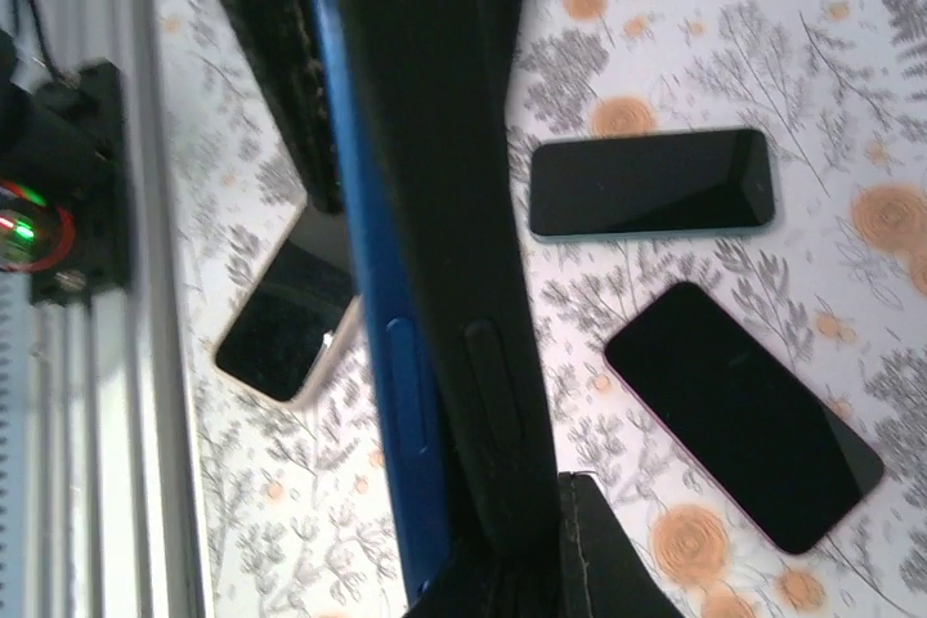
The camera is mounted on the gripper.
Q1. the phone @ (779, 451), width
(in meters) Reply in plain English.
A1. Side to side, the width of the phone @ (779, 451) is about 0.071m.

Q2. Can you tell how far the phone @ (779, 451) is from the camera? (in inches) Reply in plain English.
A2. The estimated depth of the phone @ (779, 451) from the camera is 11.2in.

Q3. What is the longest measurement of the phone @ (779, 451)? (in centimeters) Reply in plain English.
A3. The physical length of the phone @ (779, 451) comes to roughly 14.3cm.

